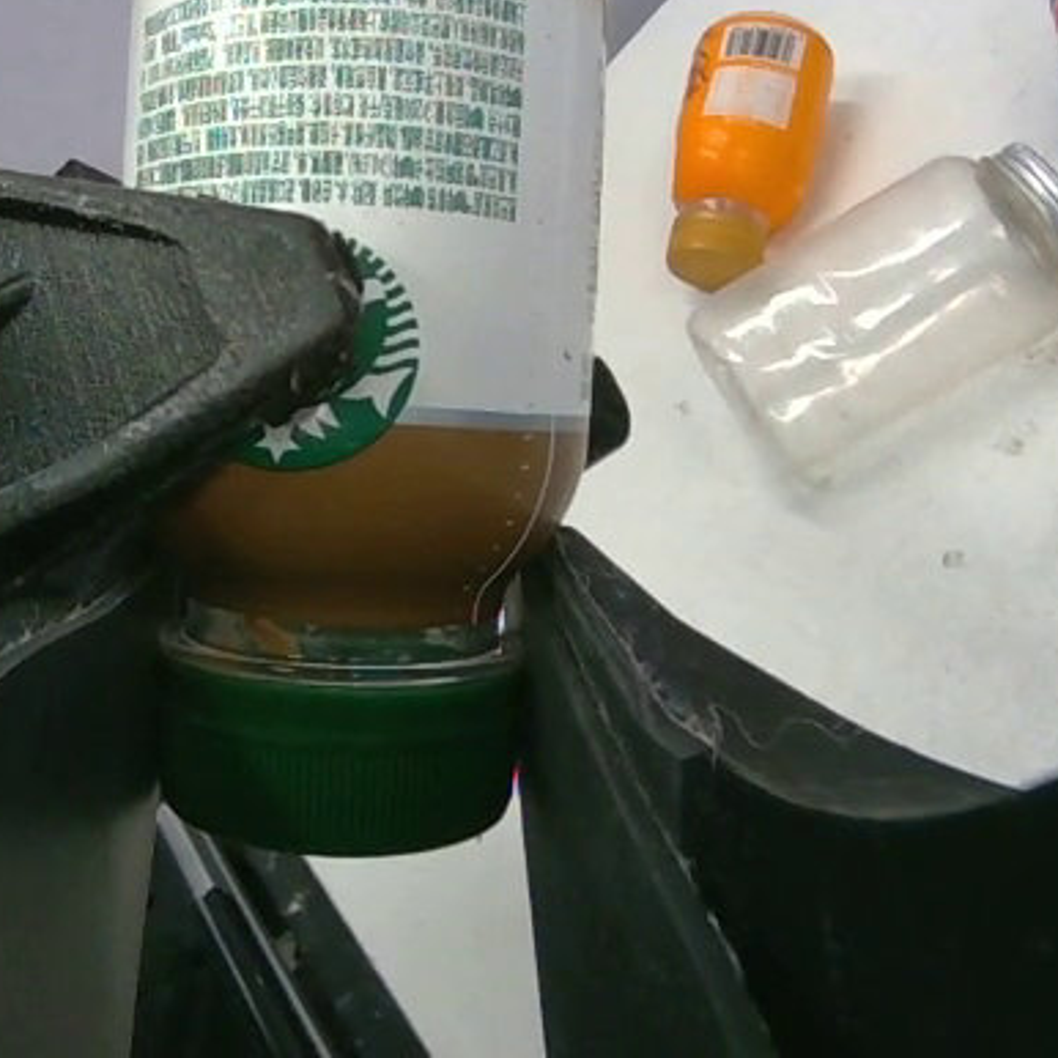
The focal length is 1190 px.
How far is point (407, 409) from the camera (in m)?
0.108
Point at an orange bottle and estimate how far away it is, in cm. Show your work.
Location: (749, 127)
Edges: (678, 139), (813, 166)
Apparent span = √((813 − 678)² + (166 − 139)²) = 138 px
Physical span ≈ 5.8 cm
Distance = focal length × physical span ÷ apparent span = 1190 × 5.8 ÷ 138 = 50.0 cm
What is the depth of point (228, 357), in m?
0.103
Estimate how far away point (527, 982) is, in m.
0.393
